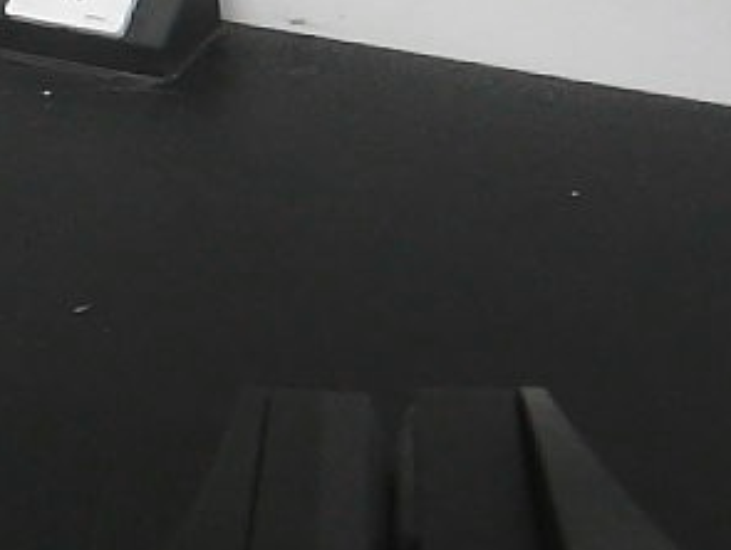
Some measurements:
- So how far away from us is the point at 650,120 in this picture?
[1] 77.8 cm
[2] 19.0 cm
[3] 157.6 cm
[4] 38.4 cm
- 1
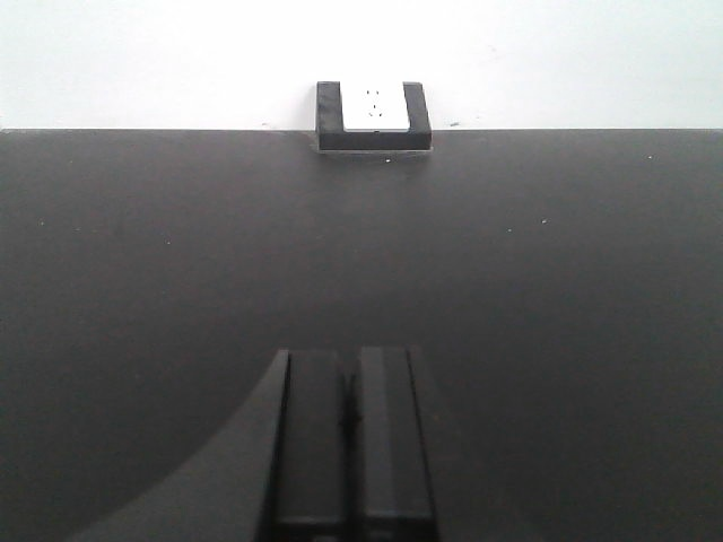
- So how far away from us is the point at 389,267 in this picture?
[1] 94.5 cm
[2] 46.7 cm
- 2
